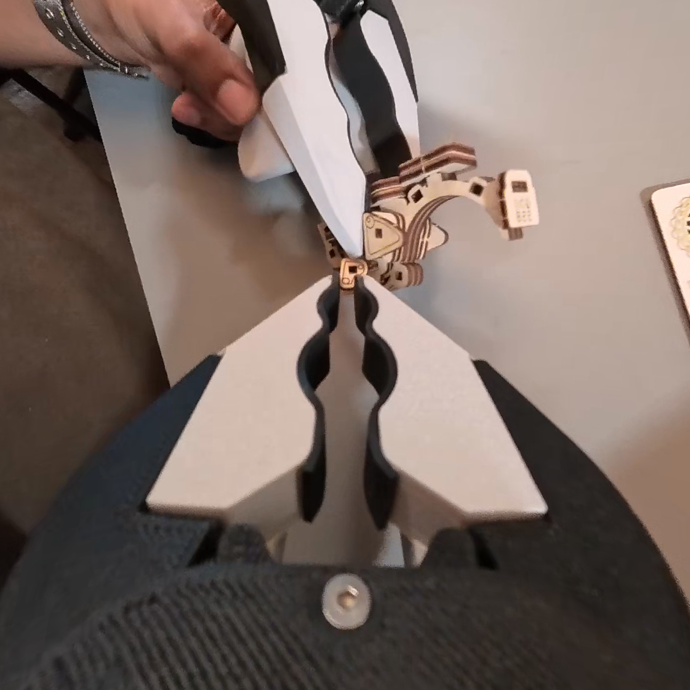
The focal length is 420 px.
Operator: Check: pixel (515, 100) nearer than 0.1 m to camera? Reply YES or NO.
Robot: NO
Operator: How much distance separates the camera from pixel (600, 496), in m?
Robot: 0.067 m
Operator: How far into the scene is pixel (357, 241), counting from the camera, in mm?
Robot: 149 mm
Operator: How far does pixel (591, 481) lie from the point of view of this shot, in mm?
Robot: 70 mm
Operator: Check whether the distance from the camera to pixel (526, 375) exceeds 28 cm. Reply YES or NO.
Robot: NO
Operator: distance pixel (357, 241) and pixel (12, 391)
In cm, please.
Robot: 18.7 cm
